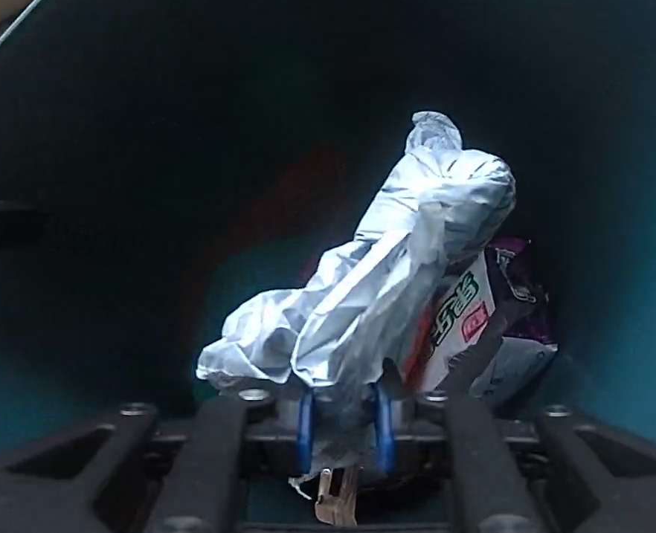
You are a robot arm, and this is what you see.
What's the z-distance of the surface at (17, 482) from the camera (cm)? 6.3
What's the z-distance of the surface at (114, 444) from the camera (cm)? 8.0
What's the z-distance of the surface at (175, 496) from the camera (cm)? 6.6
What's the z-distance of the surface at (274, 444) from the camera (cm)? 9.8
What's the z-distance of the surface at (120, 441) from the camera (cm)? 8.1
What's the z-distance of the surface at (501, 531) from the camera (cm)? 5.7
